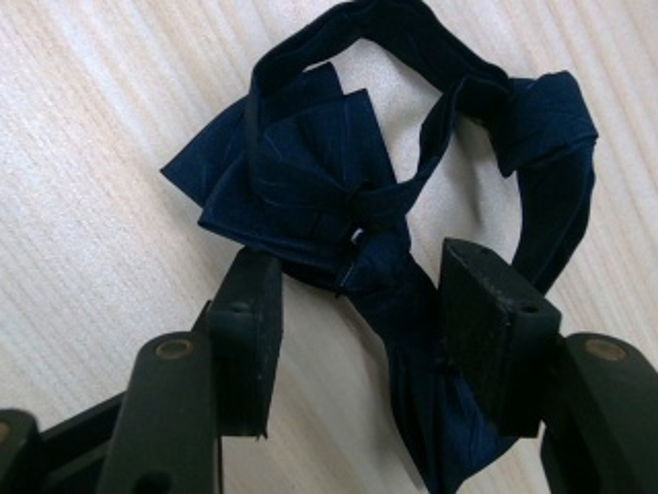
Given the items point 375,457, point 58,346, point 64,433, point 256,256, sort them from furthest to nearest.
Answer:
1. point 375,457
2. point 58,346
3. point 256,256
4. point 64,433

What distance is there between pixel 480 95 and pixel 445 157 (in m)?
0.027

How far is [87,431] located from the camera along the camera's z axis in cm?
6.2

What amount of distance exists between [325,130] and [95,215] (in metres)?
0.060

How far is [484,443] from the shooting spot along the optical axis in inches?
4.26

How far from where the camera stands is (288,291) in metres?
0.108

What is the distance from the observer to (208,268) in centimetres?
11.5

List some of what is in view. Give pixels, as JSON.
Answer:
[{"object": "knotted neck band", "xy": [547, 134]}, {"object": "dark navy bow tie", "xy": [299, 180]}]

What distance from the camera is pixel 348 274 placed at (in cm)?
9.6

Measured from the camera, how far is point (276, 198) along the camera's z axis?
0.305 ft

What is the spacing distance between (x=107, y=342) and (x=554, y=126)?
0.115 m

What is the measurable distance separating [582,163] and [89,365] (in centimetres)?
12.3

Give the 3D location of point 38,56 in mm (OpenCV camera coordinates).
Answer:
(-67, -44, 100)

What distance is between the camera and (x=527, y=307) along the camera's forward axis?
0.234 ft

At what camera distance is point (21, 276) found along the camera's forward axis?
106 mm

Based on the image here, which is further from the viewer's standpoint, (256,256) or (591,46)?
(591,46)

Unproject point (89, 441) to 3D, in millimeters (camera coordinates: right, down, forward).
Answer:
(-34, 27, 62)

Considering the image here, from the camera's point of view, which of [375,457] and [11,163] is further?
[375,457]
